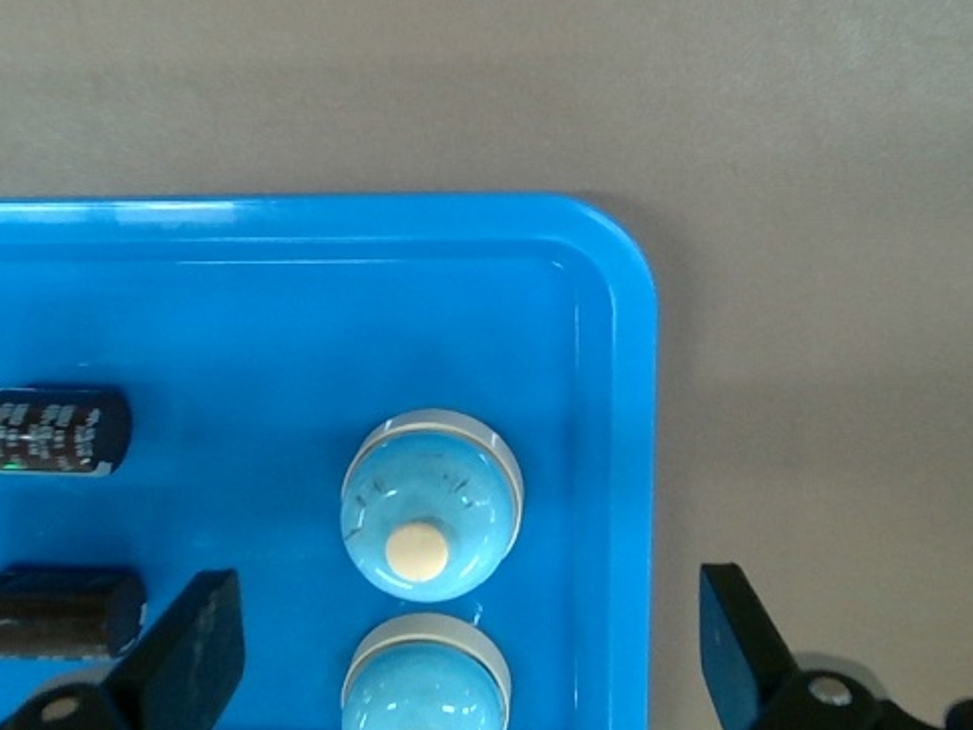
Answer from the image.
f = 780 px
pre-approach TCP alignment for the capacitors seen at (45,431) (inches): left 5.8, up 0.2
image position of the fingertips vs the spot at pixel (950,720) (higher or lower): higher
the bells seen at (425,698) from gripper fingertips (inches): 5.3
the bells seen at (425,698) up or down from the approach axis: down
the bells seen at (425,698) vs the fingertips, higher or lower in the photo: lower
